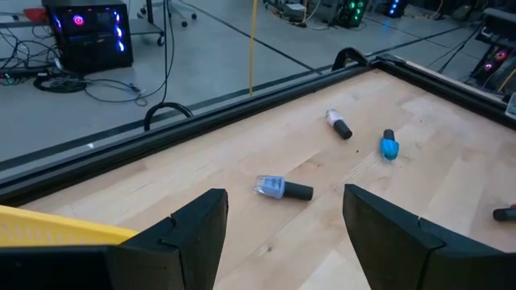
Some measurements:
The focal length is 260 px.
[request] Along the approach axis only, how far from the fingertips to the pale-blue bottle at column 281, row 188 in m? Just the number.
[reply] 0.152
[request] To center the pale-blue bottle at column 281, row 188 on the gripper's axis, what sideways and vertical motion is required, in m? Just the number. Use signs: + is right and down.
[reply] [0.012, 0.081]
